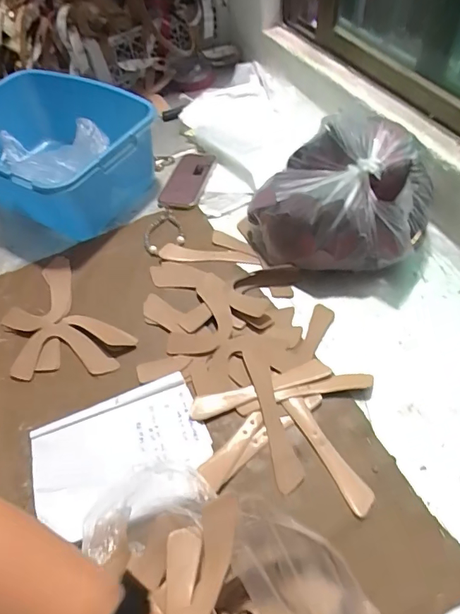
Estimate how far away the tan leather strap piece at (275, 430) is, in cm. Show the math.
Endpoints: (252, 348), (291, 492)
Real size: about 19.4 cm
Size in the image = sqrt((291 - 252)^2 + (492 - 348)^2) = 149 px
Focal length: about 450 px
Depth = focal length * real size / size in the image = 450 * 19.4 / 149 = 58.6 cm
